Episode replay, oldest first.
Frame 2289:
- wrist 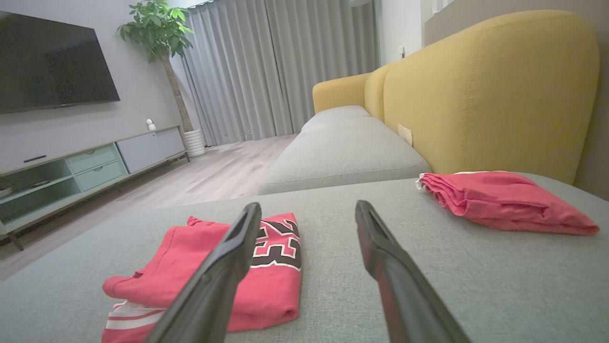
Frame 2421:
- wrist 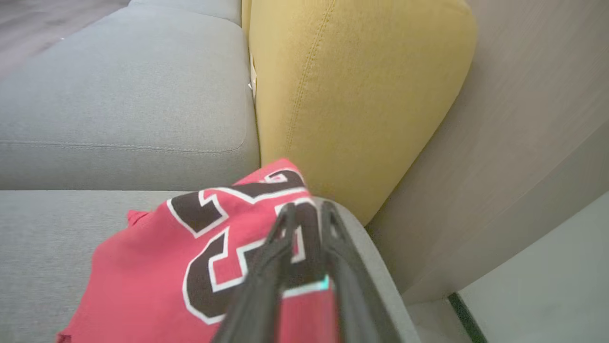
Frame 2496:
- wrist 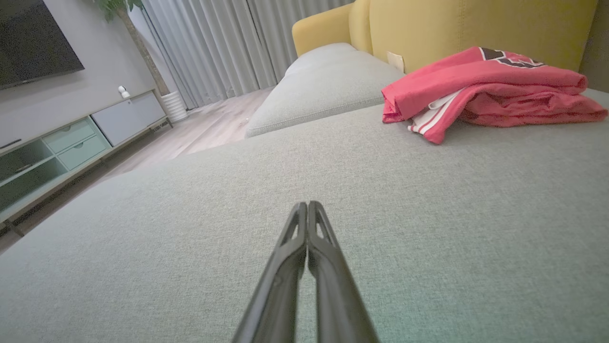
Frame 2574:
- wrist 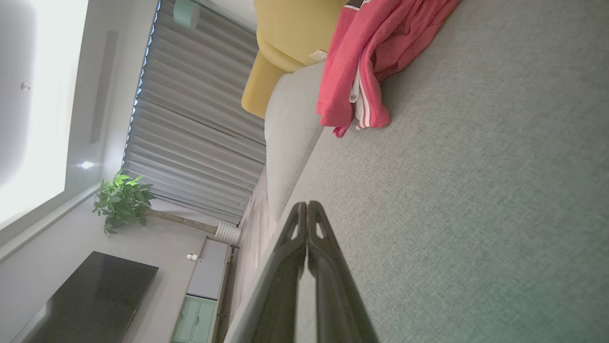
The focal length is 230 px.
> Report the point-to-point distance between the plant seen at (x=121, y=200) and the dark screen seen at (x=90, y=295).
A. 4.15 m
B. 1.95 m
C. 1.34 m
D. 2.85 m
C
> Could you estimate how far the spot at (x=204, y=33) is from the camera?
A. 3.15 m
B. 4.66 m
A
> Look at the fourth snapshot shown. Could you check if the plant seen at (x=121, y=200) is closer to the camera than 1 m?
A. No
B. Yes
A
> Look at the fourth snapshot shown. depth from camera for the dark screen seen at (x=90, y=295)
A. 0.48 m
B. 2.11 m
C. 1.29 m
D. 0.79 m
B
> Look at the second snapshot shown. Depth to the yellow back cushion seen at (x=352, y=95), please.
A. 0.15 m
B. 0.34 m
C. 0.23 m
B
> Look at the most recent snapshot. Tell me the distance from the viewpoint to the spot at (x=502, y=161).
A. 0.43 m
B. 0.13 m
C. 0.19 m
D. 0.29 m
B
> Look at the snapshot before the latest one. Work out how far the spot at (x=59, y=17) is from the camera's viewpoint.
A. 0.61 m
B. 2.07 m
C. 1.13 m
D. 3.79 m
B
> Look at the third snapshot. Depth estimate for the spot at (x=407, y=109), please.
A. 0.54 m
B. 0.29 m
B
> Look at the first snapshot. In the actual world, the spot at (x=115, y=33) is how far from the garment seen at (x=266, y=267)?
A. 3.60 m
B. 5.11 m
A
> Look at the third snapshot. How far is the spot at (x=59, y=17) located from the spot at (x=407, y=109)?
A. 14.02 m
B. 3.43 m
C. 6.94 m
B
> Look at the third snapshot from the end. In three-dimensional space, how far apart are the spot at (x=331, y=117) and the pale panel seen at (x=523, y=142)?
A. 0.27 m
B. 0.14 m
A
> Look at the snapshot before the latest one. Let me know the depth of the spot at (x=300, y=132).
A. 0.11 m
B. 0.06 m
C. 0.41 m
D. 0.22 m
C
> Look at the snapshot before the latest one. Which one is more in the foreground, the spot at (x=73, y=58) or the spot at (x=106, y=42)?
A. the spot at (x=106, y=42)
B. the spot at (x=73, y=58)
B
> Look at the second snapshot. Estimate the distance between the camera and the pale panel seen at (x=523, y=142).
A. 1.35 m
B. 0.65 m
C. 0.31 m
C
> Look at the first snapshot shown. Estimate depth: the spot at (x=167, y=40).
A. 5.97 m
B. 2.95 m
B
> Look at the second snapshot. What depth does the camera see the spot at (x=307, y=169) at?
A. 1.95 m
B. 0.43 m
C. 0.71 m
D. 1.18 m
B
